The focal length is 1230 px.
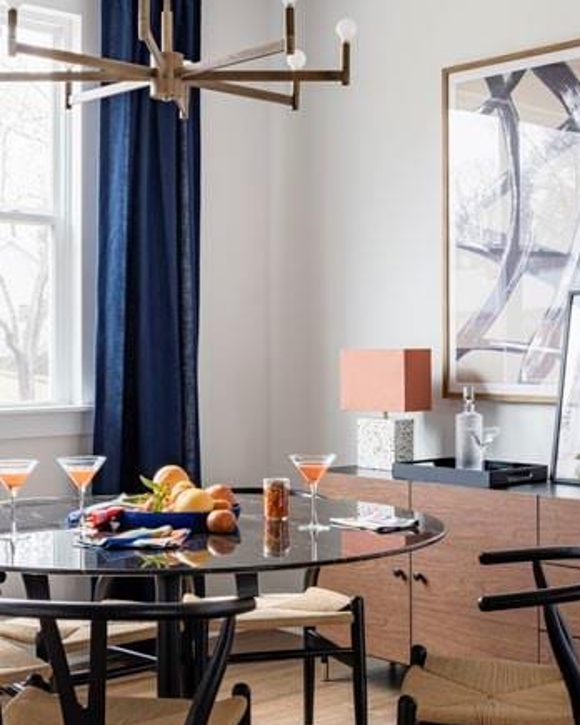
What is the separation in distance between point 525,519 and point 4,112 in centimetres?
238

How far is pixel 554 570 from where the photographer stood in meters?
3.76

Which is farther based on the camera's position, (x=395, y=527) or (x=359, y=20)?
(x=359, y=20)

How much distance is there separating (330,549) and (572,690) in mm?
574

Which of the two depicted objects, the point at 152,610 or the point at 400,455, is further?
the point at 400,455

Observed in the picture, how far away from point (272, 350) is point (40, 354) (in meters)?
1.09

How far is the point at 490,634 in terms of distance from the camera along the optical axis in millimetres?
3899

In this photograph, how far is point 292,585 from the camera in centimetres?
525

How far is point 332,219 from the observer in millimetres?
5100

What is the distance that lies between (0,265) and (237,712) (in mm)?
2451

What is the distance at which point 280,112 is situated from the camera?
17.3ft

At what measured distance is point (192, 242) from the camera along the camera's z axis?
4806mm

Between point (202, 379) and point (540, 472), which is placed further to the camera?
point (202, 379)

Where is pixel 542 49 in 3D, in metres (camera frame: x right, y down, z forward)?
(0.87, -1.08, 4.30)

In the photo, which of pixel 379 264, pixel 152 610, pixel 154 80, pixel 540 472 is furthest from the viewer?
pixel 379 264

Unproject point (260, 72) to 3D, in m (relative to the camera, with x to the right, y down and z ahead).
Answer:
(-0.07, -0.68, 2.89)

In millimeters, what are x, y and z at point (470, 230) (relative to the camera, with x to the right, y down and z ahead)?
(662, -483, 4551)

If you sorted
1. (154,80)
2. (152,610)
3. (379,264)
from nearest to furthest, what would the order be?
(152,610)
(154,80)
(379,264)

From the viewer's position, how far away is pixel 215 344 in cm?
511

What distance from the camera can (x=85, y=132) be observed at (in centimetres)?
469

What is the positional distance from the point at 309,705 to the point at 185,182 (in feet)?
6.75

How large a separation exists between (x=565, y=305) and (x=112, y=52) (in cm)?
190

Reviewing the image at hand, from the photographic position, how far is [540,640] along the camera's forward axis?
377 cm
